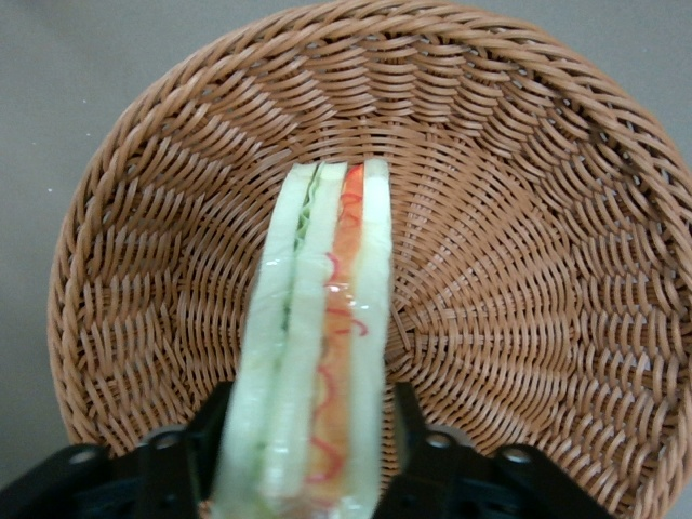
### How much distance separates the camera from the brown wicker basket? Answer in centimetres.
About 21.1 centimeters.

